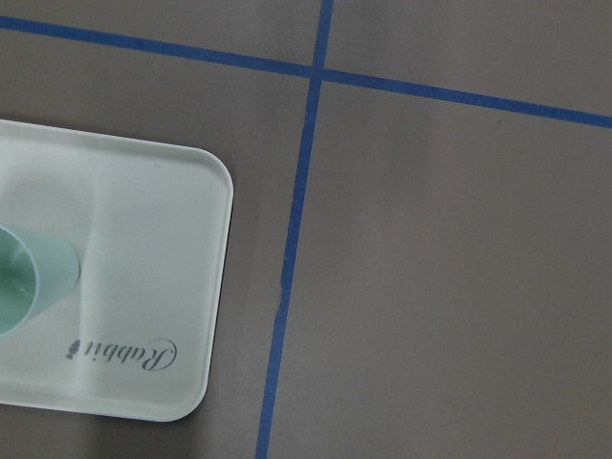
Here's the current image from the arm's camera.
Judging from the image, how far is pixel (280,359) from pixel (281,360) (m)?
0.001
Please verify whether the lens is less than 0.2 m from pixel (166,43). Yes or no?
No
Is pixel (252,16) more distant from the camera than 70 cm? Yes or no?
No
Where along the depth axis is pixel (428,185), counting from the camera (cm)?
38.0
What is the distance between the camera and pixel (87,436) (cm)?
36.6
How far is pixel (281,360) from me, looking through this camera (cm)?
37.5
